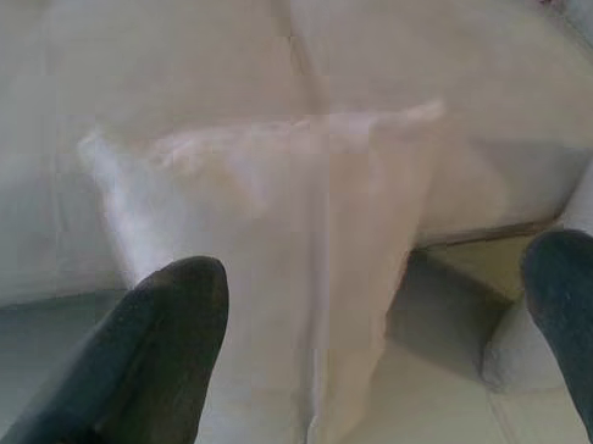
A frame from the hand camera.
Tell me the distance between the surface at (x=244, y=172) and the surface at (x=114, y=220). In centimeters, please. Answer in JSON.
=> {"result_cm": 9.4}
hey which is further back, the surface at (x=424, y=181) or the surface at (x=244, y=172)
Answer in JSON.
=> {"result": "surface at (x=424, y=181)"}
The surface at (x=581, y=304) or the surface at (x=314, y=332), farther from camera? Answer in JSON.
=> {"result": "surface at (x=314, y=332)"}
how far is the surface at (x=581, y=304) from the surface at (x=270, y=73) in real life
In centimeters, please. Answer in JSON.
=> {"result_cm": 54.1}
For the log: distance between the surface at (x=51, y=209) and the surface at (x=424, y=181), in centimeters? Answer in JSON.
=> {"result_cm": 31.7}
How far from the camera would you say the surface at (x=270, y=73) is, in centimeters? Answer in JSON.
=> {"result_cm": 58.0}
